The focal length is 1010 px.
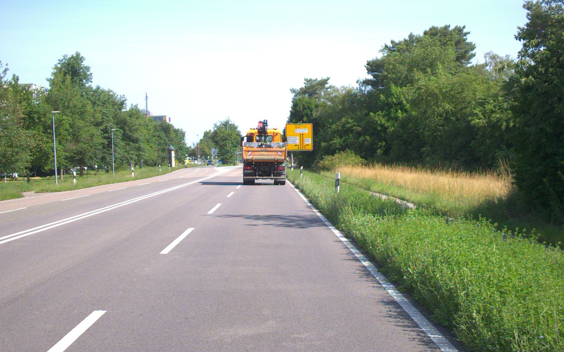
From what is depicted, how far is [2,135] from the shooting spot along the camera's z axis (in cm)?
7051

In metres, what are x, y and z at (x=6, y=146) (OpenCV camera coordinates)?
(-19.14, -2.06, 69.98)

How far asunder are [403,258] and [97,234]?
8.87 metres

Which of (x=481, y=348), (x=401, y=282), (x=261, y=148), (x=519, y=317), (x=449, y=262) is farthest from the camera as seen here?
(x=261, y=148)

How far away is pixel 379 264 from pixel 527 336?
779cm

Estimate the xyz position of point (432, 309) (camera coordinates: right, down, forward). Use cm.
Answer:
(151, 133, 1011)

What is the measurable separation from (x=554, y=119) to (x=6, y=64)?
2269 inches

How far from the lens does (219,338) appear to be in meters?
8.64

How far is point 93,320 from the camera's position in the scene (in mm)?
9432

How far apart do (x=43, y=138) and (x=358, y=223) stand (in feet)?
183

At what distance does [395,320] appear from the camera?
377 inches

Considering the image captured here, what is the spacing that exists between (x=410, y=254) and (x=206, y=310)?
3387 mm

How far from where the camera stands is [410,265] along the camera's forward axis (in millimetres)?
12289

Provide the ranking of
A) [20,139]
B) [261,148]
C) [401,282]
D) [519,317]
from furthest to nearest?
[20,139] > [261,148] > [401,282] > [519,317]

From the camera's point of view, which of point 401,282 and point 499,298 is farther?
point 401,282

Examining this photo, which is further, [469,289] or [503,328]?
[469,289]

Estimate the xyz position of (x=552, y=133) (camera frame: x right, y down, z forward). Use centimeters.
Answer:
(586, -92, 2189)

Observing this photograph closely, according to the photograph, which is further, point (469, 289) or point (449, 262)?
point (449, 262)

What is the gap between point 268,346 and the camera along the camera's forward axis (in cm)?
821

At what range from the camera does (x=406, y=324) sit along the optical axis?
9389 millimetres

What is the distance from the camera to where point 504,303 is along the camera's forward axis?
24.2 ft

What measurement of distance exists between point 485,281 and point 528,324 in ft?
5.37

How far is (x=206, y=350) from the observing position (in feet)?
26.3
